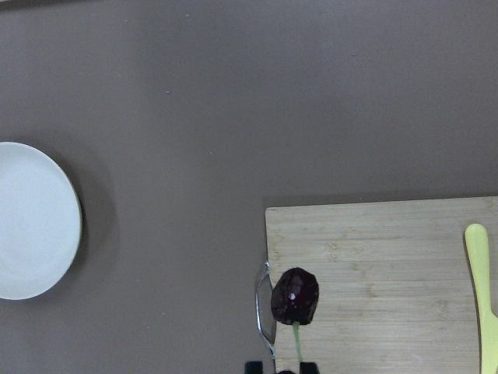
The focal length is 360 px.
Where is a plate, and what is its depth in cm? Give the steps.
Position in the image: (40, 213)
Opposite edges: (40, 151), (40, 293)
Size in pixels = 293 - 151 = 142 px
Physical size ≈ 17.7 cm
Depth = focal length * physical size / size in pixels = 360 * 17.7 / 142 = 44.9 cm
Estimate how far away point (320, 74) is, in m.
0.414
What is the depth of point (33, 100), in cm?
46.9
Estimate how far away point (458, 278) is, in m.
0.384
